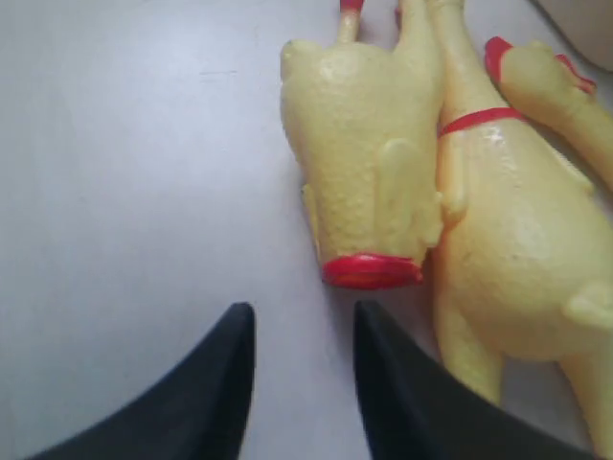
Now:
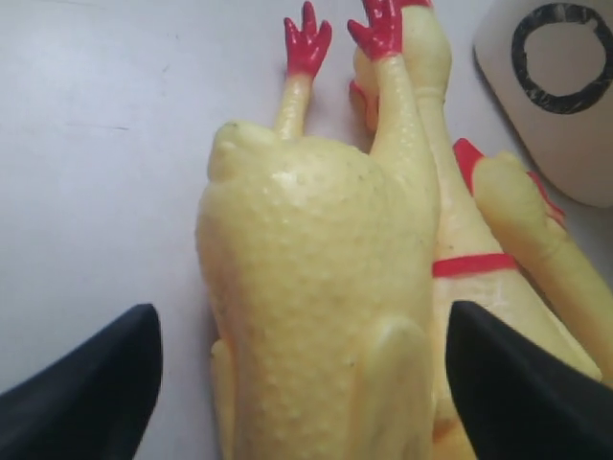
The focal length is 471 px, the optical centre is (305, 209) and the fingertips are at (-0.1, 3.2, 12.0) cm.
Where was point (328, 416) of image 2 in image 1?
[360, 195]
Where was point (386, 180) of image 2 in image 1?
[392, 60]
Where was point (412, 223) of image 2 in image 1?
[413, 86]
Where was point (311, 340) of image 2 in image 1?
[345, 155]
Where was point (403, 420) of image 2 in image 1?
[409, 198]
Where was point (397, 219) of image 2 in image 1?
[399, 84]
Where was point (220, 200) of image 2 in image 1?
[286, 87]
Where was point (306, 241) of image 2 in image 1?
[335, 99]
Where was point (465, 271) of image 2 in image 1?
[473, 123]
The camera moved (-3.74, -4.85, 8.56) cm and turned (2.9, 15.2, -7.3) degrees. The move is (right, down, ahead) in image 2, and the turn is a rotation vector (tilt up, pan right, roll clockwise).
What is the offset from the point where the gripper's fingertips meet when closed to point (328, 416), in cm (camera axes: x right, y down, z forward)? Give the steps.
Same point in image 1: (360, 195)
Lens distortion: small
With the camera's turn undone = (360, 195) rotated by (-2.9, -15.2, 7.3) degrees = (234, 218)
Parallax in y = 218 - 416 = -198 px
Pixels from centre = 218 - 209 = 9 px
Depth = (focal length · move down - pixels from centre · move ahead) / parallax = (471 · (-4.85) - 9 · 8.56) / (-198) = (-2284.35 - 77.04) / (-198) = -2361.39 / (-198) = 11.9 cm
Right of the camera = (x - centre x) · depth / focal length = (328 - 305) · 11.9 / 471 = 0.6 cm
Down from the camera = (y - centre y) · depth / focal length = (416 - 209) · 11.9 / 471 = 5.2 cm
From the fingertips = (right, down, depth) - fingertips = (0.6, 5.2, 11.9) - (-0.1, 3.2, 12.0) = (0.7, 2.0, -0.1) cm
If I closed now, would that point be between the fingertips? no
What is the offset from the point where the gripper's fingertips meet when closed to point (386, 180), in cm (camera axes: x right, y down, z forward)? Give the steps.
Same point in image 1: (392, 60)
Lens distortion: small
With the camera's turn undone = (392, 60) rotated by (-2.9, -15.2, 7.3) degrees = (282, 92)
Parallax in x = 282 - 386 = -104 px
Pixels from centre = 282 - 305 = -23 px
Depth = (focal length · move right - pixels from centre · move ahead) / parallax = (471 · (-3.74) - (-23) · 8.56) / (-104) = (-1761.54 - (-196.88)) / (-104) = -1564.66 / (-104) = 15.0 cm
Right of the camera = (x - centre x) · depth / focal length = (386 - 305) · 15.0 / 471 = 2.6 cm
Down from the camera = (y - centre y) · depth / focal length = (180 - 209) · 15.0 / 471 = -0.9 cm
From the fingertips = (right, down, depth) - fingertips = (2.6, -0.9, 15.0) - (-0.1, 3.2, 12.0) = (2.7, -4.1, 3.0) cm
If I closed now, would that point be between the fingertips? no
